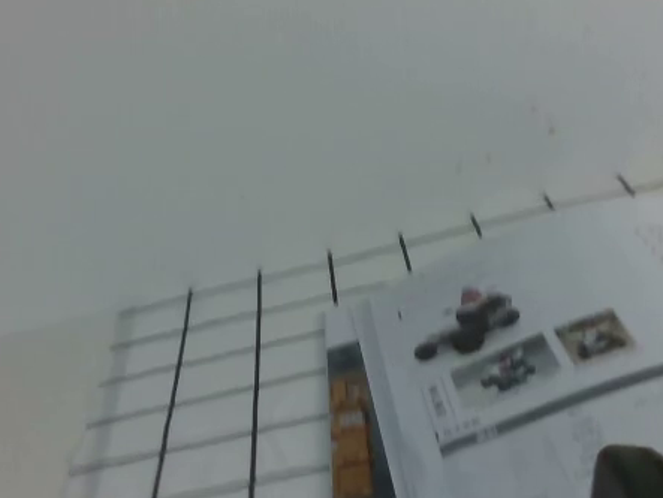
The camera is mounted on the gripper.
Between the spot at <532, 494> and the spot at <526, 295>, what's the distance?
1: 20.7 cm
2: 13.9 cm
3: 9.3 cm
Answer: 2: 13.9 cm
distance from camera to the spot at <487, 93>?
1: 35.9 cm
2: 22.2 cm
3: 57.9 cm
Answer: 3: 57.9 cm
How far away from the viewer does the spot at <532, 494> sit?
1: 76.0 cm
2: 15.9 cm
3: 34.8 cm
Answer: 3: 34.8 cm
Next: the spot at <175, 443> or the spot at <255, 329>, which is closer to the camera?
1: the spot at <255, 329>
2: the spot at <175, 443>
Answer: 2: the spot at <175, 443>
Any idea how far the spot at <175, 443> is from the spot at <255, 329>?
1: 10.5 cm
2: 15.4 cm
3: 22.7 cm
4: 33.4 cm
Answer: 1: 10.5 cm
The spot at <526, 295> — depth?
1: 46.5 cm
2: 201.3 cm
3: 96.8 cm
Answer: 1: 46.5 cm
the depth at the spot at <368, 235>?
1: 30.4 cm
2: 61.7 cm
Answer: 2: 61.7 cm
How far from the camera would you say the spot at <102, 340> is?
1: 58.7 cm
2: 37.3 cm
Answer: 1: 58.7 cm
